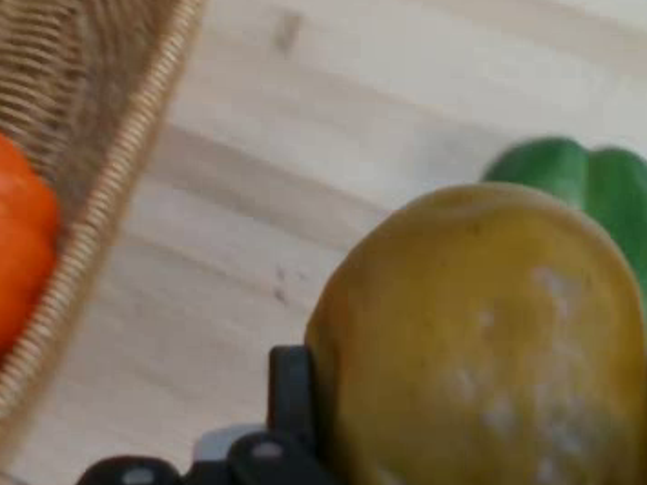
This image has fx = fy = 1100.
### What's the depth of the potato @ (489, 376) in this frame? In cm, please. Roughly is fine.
15 centimetres

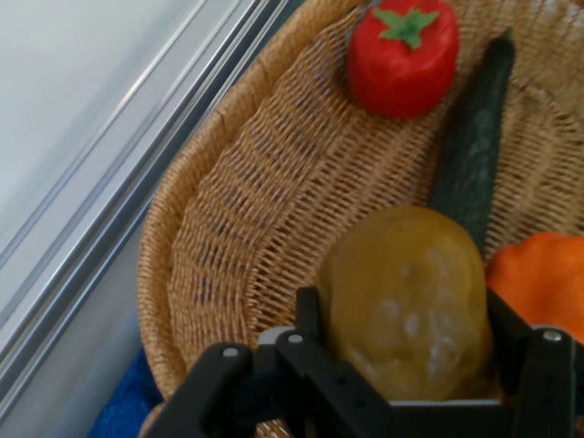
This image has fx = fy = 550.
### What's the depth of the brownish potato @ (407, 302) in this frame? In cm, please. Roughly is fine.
15 centimetres

